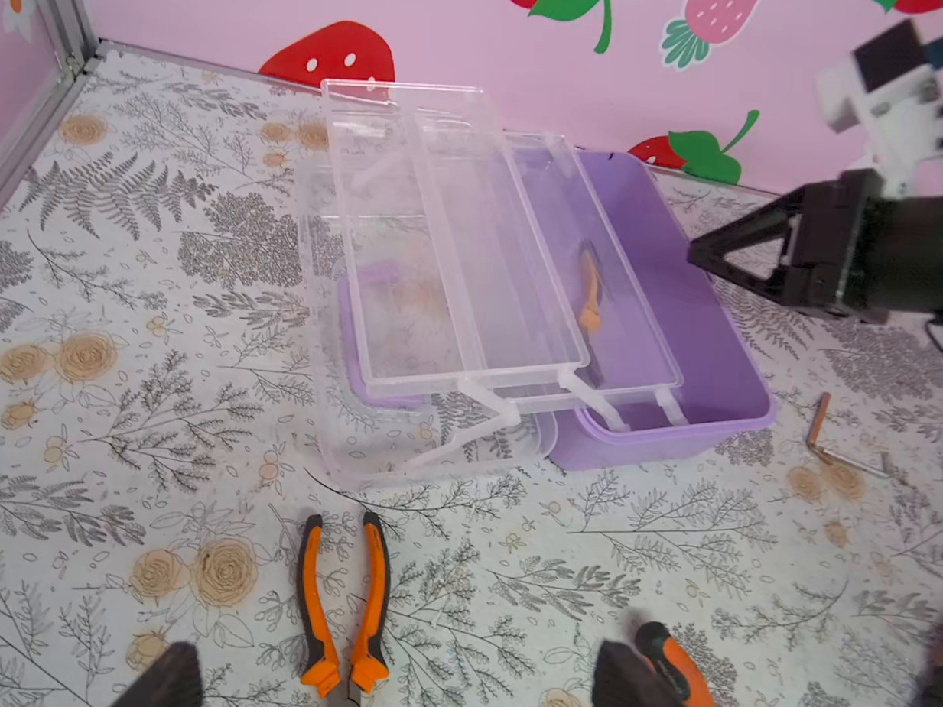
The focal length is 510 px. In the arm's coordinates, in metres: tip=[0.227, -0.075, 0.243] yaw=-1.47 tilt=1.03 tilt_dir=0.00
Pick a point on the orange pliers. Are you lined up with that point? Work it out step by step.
Orange pliers: pixel (367, 665)
Where the gripper would land, going straight down: (329, 704)
Error right in the picture ≈ 0.020 m
Error up in the picture ≈ 0.018 m
Picture right, in the arm's axes = (cos(yaw), sin(yaw)) = (cos(-1.47), sin(-1.47)) = (0.101, -0.995)
Picture up, in the arm's axes = (-sin(yaw), cos(yaw)) = (0.995, 0.101)
Move = error right × picture right + error up × picture up = 0.020 × (0.101, -0.995) + 0.018 × (0.995, 0.101) = (0.020, -0.018) m
Goal = tip + move = (0.227, -0.075) + (0.020, -0.018) = (0.247, -0.093) m
Distance to move = √(0.020² + (-0.018)²) = 0.027 m
Lined up (within 0.02 m)? 0.027 ≥ 0.02, so no
